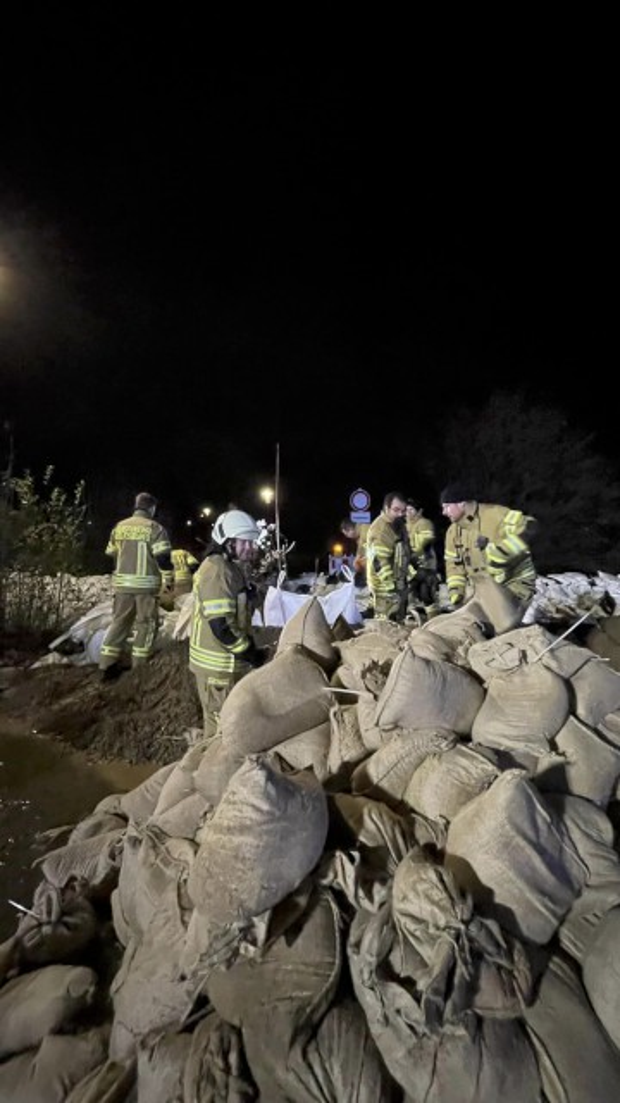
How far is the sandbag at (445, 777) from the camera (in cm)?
201.0
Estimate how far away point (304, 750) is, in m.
2.520
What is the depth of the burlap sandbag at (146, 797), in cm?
286.5
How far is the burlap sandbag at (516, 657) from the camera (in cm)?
236.1
